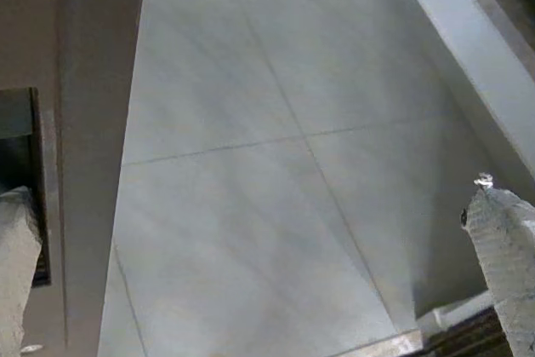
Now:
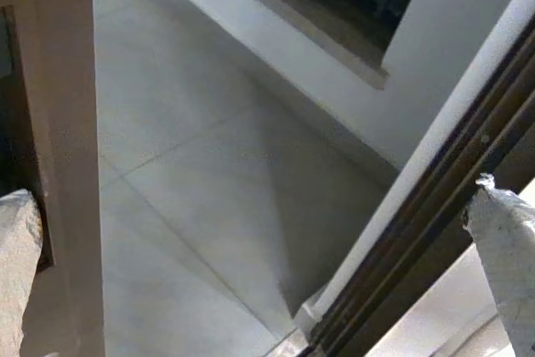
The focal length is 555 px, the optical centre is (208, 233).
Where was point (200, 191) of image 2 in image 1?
[368, 175]
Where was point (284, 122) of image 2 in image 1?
[465, 141]
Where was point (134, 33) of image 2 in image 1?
[353, 11]
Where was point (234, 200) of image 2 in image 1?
[396, 195]
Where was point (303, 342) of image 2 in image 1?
[418, 344]
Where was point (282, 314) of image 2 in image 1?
[408, 312]
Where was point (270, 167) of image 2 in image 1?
[439, 178]
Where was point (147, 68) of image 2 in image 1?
[354, 47]
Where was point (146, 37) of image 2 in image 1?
[362, 18]
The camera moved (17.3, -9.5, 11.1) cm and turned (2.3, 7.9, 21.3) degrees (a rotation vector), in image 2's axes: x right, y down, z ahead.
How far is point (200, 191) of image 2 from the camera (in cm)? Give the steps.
Match in image 1: (368, 175)
Lens distortion: small
With the camera's turn undone = (368, 175) rotated by (-2.3, -7.9, -21.3) degrees = (262, 160)
Shift in x = 262 - 200 = 62 px
Pixels from centre = 262 - 208 = 54 px
Depth = (focal length · move right - pixels from centre · move ahead) / shift = (555 · 17.3 - 54 · 11.1) / 62 = (9601.5 - 599.4) / 62 = 9002.1 / 62 = 145.2 cm
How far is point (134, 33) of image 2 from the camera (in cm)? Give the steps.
Match in image 1: (353, 11)
Lens distortion: small
With the camera's turn undone = (353, 11) rotated by (-2.3, -7.9, -21.3) degrees = (191, 17)
Shift in x = 191 - 134 = 57 px
Pixels from centre = 191 - 208 = -17 px
Depth = (focal length · move right - pixels from centre · move ahead) / shift = (555 · 17.3 - (-17) · 11.1) / 57 = (9601.5 - (-188.7)) / 57 = 9790.2 / 57 = 171.8 cm
